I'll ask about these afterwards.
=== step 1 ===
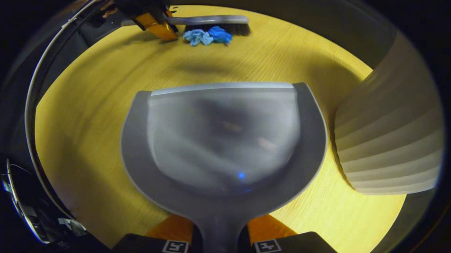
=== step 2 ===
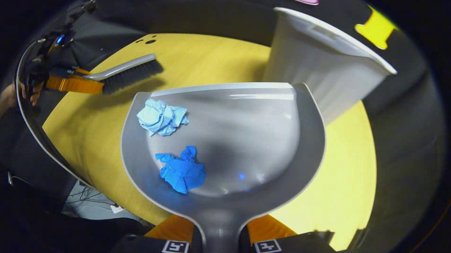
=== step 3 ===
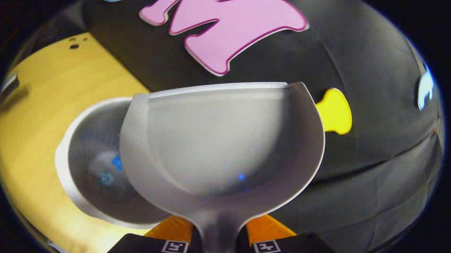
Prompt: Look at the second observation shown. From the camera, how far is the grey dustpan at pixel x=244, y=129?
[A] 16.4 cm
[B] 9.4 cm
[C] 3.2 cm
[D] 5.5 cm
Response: [A] 16.4 cm

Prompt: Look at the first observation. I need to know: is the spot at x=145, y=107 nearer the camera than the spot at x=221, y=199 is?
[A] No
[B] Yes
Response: [A] No

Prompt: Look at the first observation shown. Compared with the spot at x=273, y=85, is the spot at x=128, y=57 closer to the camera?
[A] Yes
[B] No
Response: [B] No

